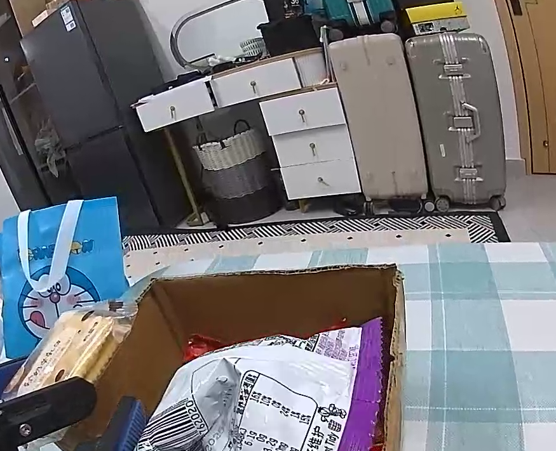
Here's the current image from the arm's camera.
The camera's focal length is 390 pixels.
The purple chip bag at (262, 431) is less than 200mm from camera, true?
1) Yes
2) No
1
The surface at (274, 235) vs the surface at (174, 166), which is nearer the lens?
1) the surface at (174, 166)
2) the surface at (274, 235)
2
please estimate depth for the surface at (382, 129)
1) 994mm
2) 1544mm
2
What's the camera's distance to the surface at (260, 406)?
1) 193mm
2) 85mm
3) 290mm
4) 128mm
2
From where this photo was taken, how far away is the surface at (258, 373)?
1) 23mm
2) 92mm
3) 11mm
4) 46mm
2
Estimate the distance between the camera and the surface at (487, 406).
1) 116mm
2) 58mm
3) 234mm
4) 29mm
3
